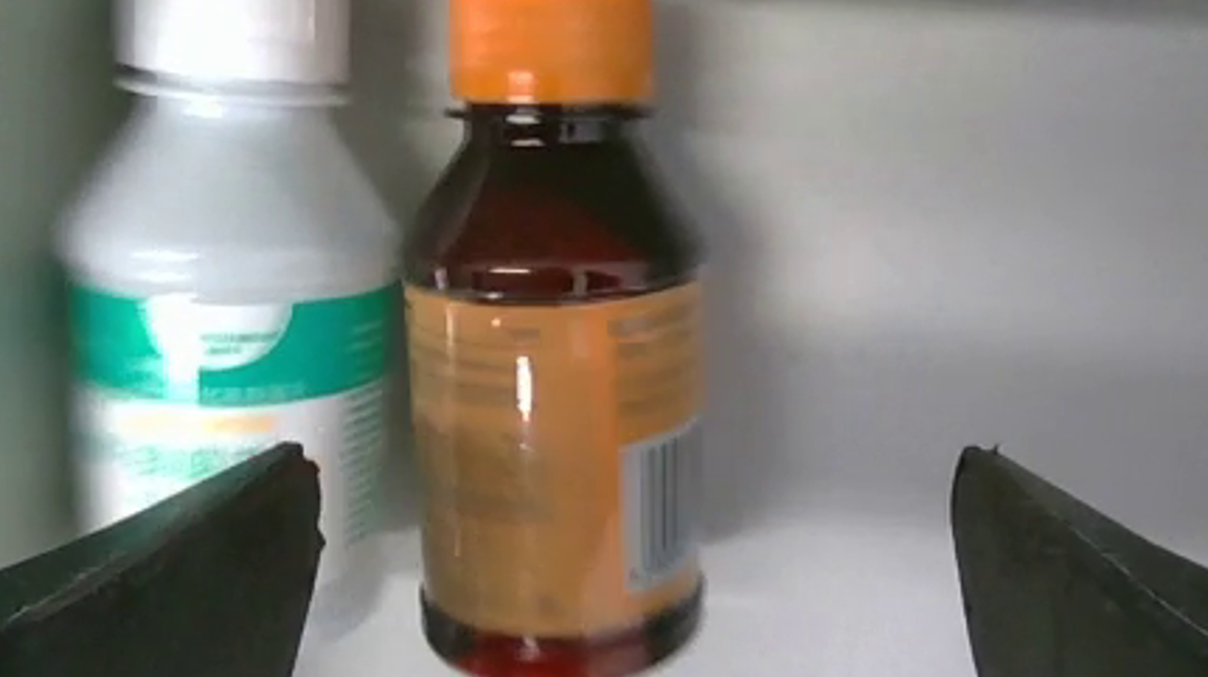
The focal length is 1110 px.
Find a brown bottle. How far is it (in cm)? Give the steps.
Pixel: (549, 251)
Opposite edges: (408, 334), (698, 334)
Size in the image = 698 − 408 = 290 px
Physical size ≈ 4.0 cm
Depth = focal length × physical size ÷ size in the image = 1110 × 4.0 ÷ 290 = 15.3 cm
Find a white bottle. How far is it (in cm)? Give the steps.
Pixel: (223, 242)
Opposite edges: (66, 265), (391, 287)
Size in the image = √((391 − 66)² + (287 − 265)²) = 326 px
Physical size ≈ 4.2 cm
Depth = focal length × physical size ÷ size in the image = 1110 × 4.2 ÷ 326 = 14.3 cm
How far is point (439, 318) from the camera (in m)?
0.148
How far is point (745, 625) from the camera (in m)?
0.203
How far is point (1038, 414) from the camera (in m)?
0.192
